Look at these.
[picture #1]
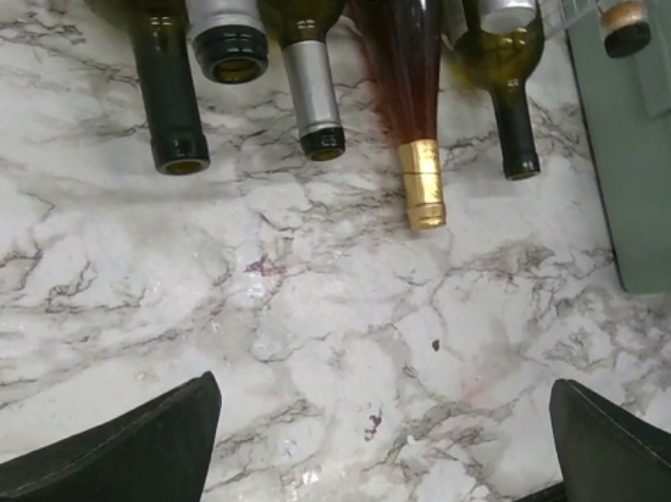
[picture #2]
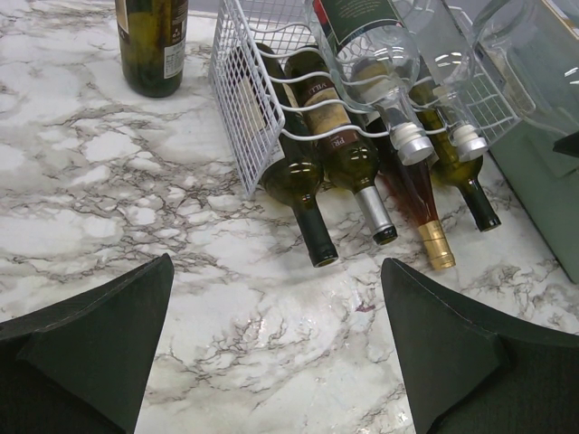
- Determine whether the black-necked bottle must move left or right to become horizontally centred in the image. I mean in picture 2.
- right
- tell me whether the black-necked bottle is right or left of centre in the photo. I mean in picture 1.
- left
